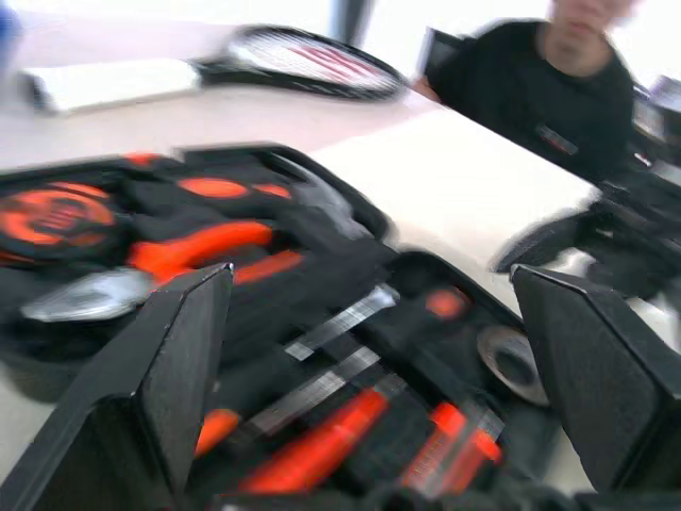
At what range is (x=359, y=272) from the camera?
260mm

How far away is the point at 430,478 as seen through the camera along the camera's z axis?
0.584 feet

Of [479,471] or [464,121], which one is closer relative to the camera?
[479,471]

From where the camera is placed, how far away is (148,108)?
39.8 cm

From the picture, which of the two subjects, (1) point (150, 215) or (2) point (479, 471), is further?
(1) point (150, 215)

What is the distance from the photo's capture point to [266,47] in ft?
1.94

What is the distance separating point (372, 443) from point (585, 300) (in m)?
0.13

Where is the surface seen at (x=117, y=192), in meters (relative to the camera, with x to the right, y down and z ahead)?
(-0.132, -0.039, 0.247)

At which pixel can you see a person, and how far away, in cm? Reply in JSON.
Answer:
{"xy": [564, 75], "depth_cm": 82.9}

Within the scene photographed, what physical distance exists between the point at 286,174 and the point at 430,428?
0.23 metres

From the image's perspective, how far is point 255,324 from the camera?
20.3cm

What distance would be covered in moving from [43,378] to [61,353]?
0.52 inches

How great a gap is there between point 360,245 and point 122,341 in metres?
0.22

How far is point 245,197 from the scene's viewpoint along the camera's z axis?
27.7cm

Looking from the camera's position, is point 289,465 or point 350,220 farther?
point 350,220

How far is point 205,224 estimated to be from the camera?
24.3cm

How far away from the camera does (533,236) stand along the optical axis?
26.2 centimetres

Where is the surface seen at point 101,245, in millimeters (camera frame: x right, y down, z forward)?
(-117, -6, 203)
